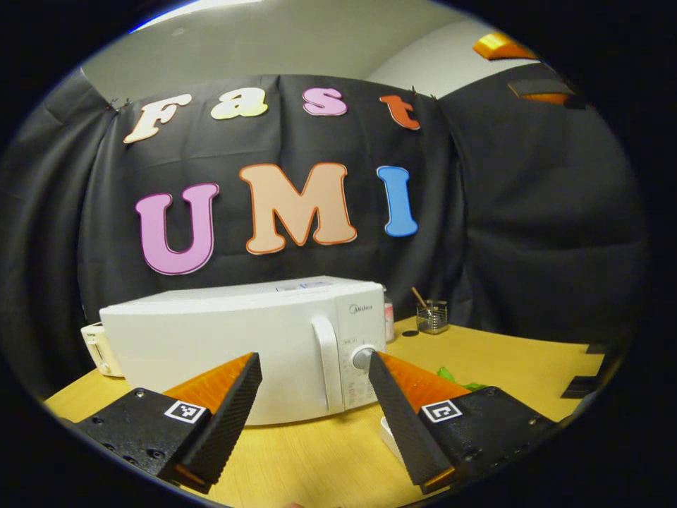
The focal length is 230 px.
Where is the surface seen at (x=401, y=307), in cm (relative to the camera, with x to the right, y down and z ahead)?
(22.8, 21.5, 76.1)

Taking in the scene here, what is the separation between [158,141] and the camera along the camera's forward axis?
535 mm

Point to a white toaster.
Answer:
(93, 347)

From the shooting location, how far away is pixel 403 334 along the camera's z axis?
632 mm

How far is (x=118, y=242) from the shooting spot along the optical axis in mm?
473

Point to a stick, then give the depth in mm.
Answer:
(419,297), 648 mm

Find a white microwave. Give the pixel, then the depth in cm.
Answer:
(228, 342), 20.9 cm

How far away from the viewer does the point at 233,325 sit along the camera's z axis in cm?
21.2

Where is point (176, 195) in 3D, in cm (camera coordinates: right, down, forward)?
(-49.5, -21.1, 54.6)

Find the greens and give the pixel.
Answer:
[443, 372]

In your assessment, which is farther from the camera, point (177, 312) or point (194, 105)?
point (194, 105)

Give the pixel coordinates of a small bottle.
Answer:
[388,317]

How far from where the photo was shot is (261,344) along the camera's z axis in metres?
0.221

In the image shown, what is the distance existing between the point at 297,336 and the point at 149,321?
0.177 metres

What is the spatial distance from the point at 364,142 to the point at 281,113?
1.119 feet

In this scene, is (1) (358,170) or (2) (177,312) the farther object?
(1) (358,170)

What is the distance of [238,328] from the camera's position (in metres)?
0.213

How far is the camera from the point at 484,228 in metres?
0.788

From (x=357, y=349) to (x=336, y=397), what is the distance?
8.3 cm

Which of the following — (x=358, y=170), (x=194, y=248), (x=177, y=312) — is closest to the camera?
(x=177, y=312)

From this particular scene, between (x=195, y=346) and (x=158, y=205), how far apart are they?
1.965ft

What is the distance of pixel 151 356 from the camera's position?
0.173 metres

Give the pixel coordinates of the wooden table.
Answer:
[498, 357]
